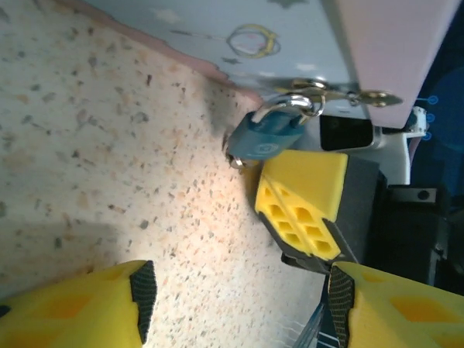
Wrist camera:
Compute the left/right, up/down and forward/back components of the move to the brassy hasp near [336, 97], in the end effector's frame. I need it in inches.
1.3 right, 1.9 up and 1.4 forward
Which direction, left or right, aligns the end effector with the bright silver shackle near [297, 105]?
right
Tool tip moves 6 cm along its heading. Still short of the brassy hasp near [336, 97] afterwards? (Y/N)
N
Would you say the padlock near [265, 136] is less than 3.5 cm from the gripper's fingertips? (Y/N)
N
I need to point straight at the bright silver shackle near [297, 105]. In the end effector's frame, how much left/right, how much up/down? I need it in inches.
0.7 right and 1.8 up
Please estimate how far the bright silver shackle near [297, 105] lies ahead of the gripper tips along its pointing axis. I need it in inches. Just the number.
1.2
